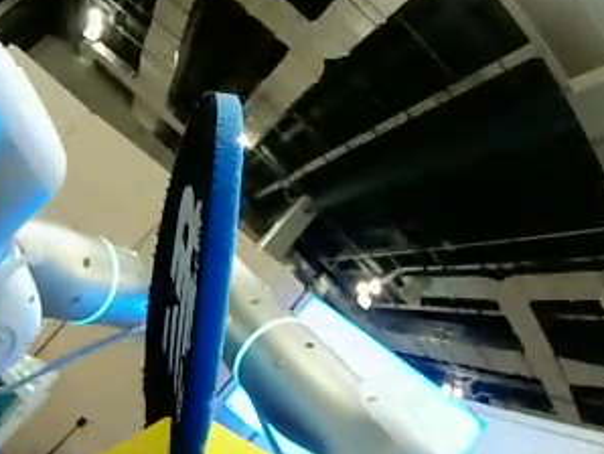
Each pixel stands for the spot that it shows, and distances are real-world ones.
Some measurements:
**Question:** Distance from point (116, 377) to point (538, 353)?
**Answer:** 22.8 ft.

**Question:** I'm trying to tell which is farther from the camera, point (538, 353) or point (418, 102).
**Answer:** Point (538, 353).

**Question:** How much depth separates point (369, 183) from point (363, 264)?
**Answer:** 5.0 ft.

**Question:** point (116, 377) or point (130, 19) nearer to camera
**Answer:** Point (116, 377).

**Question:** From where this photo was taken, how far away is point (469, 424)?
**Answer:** 5.4 ft.

